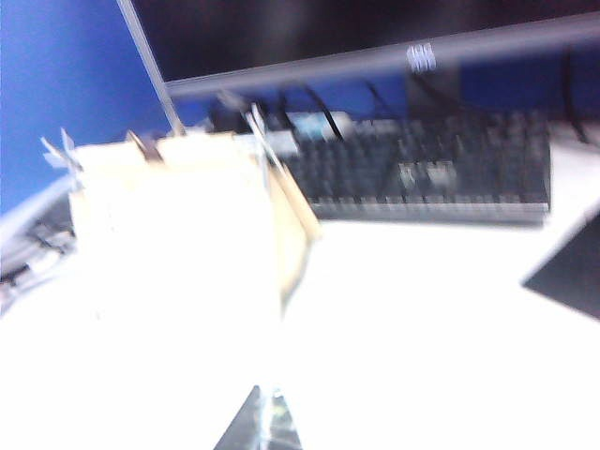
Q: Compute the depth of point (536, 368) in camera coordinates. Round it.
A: Around 11 inches
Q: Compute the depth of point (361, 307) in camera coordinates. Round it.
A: Around 14 inches
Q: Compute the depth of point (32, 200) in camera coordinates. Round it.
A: Around 24 inches
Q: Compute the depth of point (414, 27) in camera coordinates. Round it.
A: Around 15 inches
